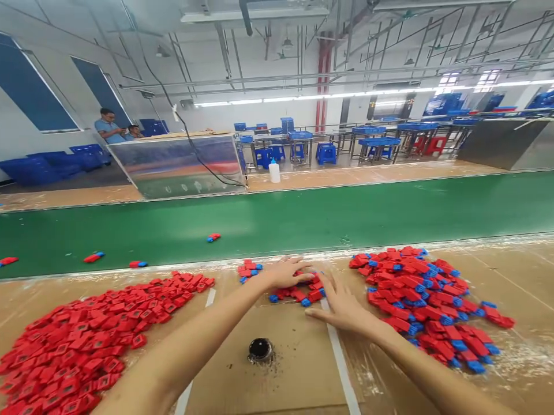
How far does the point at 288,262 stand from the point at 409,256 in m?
0.315

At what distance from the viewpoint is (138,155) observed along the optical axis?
938mm

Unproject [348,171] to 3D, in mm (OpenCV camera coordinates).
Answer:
(482, -317, 1258)

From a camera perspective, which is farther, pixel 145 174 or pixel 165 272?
pixel 145 174

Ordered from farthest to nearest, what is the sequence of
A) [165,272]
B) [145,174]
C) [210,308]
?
[145,174] → [165,272] → [210,308]

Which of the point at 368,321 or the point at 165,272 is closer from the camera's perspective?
the point at 368,321

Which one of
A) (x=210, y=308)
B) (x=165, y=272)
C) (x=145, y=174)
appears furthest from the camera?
(x=145, y=174)

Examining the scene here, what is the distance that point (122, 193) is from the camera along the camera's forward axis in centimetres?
133.3

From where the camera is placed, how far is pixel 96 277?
56.2cm

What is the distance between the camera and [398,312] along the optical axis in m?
0.357

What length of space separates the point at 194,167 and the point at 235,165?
0.226m

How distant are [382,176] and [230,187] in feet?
3.169

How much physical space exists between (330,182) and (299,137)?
2729mm

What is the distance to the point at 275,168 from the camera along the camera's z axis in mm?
1173

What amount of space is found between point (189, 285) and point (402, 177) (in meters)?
1.352

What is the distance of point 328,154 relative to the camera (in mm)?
4213

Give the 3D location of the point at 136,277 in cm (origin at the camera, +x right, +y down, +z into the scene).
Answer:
(-42.4, 27.9, 54.2)

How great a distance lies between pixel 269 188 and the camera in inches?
46.17

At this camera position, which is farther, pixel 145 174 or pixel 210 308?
pixel 145 174

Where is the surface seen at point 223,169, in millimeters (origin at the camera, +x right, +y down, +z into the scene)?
(-295, -272, 1012)

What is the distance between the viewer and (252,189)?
3.856 ft

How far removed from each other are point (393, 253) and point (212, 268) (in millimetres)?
536

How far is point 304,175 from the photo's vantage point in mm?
1295
